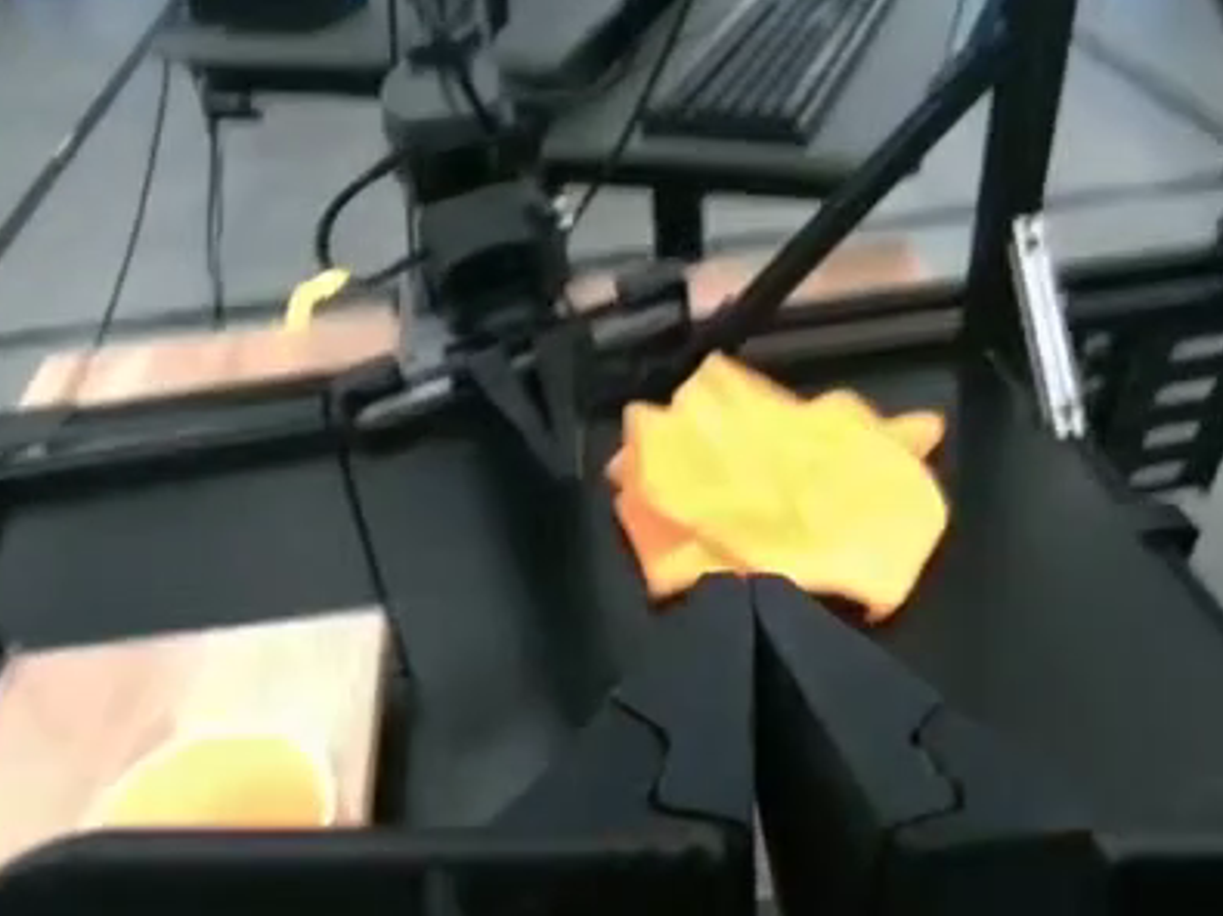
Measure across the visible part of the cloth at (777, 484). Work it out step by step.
Real size ≈ 21.3 cm
Edge pixels: (608, 468), (947, 502)
Apparent size = sqrt((947 - 608)^2 + (502 - 468)^2) = 341 px
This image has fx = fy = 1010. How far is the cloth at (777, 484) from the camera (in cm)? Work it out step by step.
Distance = focal length * real size / apparent size = 1010 * 21.3 / 341 = 63.1 cm
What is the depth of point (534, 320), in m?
0.51
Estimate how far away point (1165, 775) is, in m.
0.48
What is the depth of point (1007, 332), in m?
0.76
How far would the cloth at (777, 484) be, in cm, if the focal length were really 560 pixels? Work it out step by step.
Distance = focal length * real size / apparent size = 560 * 21.3 / 341 = 35.0 cm
